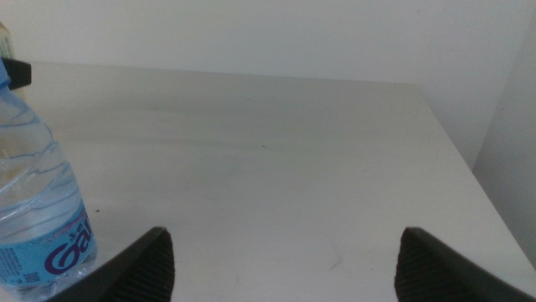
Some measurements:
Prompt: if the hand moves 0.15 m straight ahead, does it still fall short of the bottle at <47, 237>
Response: no

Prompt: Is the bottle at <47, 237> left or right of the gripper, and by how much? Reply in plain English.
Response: Just about 0.139 m to the left.

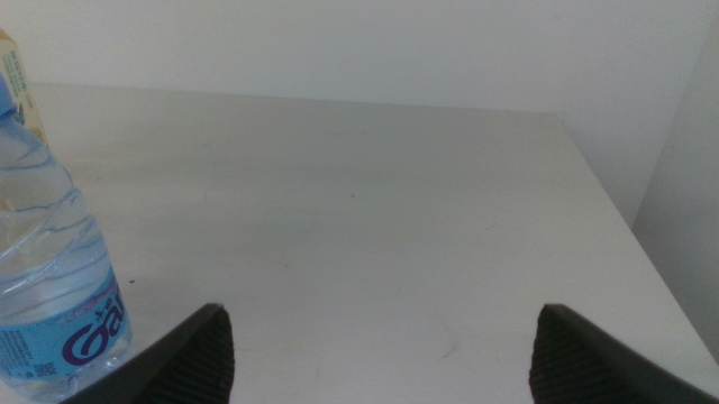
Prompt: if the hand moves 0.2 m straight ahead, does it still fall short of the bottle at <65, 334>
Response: no

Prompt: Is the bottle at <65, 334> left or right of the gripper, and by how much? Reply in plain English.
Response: Just about 0.141 m to the left.

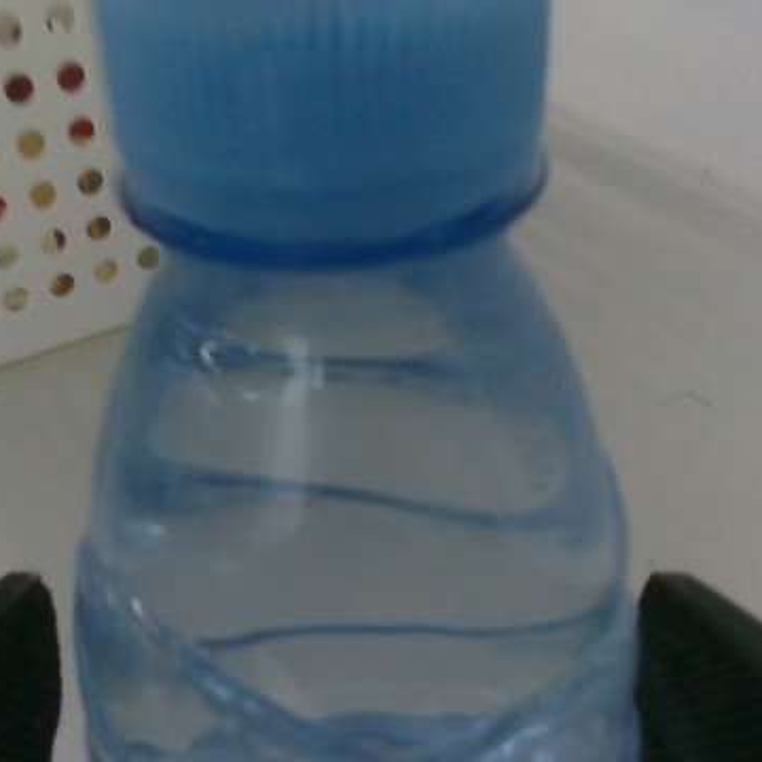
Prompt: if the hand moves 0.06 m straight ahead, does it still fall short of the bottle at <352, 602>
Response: yes

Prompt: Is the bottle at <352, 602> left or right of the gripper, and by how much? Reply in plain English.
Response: Just about 0.007 m to the right.

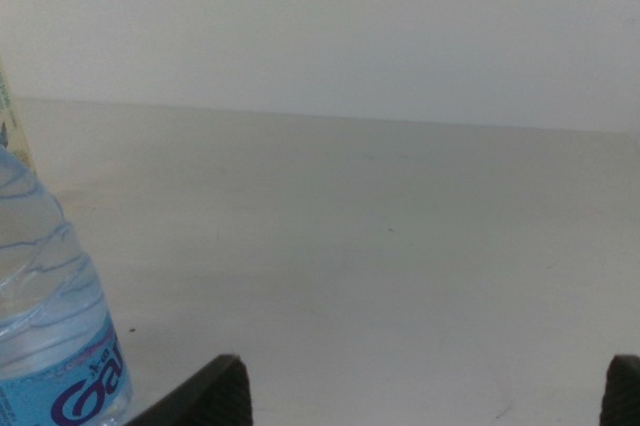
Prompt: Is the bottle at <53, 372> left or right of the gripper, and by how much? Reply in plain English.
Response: Just about 0.140 m to the left.

